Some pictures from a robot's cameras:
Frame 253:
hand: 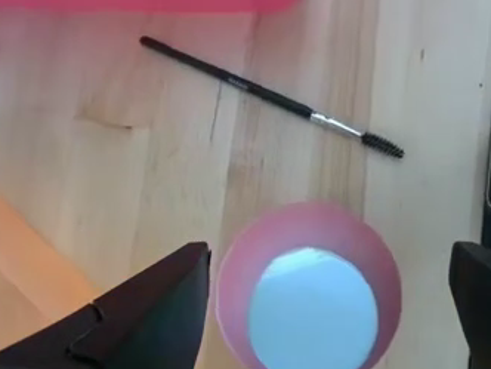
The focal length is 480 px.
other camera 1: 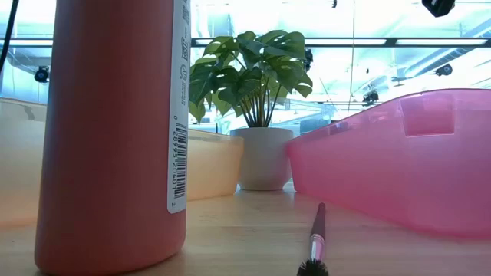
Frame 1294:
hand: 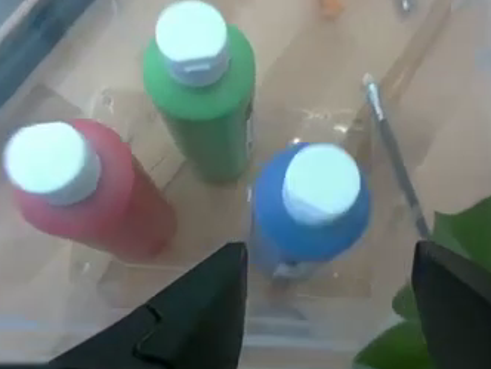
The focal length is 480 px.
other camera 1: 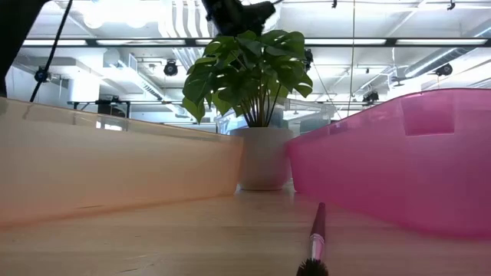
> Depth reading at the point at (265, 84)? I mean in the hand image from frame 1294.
0.357 m
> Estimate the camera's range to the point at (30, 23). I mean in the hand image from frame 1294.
0.358 m
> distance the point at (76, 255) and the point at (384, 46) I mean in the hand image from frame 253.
0.207 m
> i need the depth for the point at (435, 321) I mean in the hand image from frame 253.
0.250 m
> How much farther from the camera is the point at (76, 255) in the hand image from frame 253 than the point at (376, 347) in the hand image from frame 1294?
0.103 m
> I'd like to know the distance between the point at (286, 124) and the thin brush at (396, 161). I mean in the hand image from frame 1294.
0.086 m
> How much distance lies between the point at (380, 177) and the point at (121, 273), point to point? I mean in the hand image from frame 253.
0.151 m
